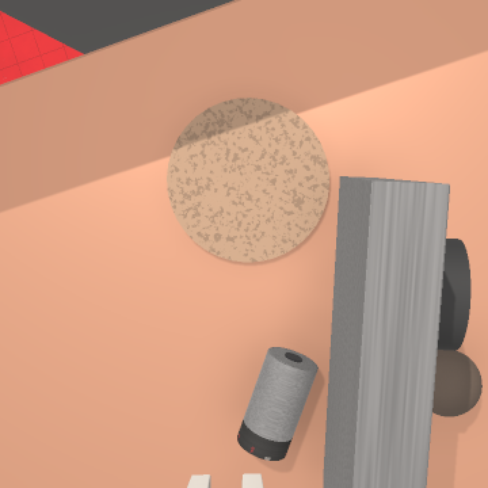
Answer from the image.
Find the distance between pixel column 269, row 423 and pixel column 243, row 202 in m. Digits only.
0.135
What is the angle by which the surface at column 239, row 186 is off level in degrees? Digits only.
0
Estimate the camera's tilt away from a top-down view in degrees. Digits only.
10
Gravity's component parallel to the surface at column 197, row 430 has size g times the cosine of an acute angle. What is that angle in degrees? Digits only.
90
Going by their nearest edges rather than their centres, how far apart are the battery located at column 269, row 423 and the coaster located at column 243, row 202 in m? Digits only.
0.054
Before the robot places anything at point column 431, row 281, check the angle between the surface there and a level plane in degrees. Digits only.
0
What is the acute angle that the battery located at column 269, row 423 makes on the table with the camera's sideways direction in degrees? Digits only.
71
